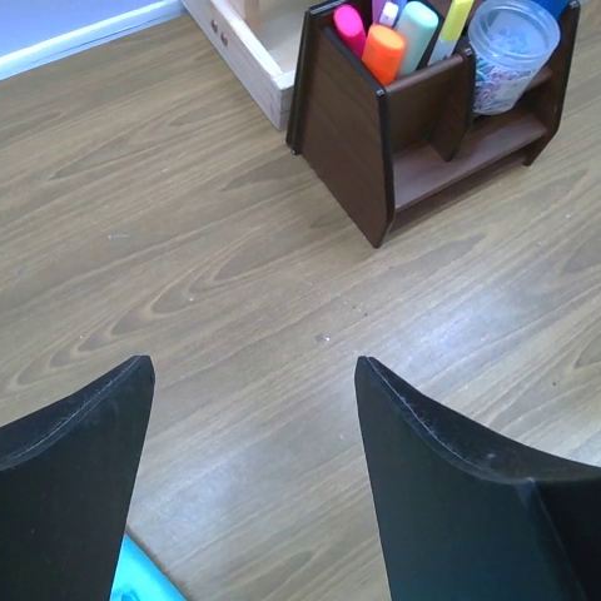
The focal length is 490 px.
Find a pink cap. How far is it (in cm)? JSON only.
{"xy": [349, 25], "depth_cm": 32.2}
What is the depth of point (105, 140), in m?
0.464
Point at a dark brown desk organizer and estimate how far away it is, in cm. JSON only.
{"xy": [386, 147], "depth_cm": 34.0}
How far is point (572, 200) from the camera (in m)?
0.445
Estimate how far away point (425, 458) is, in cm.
8.3
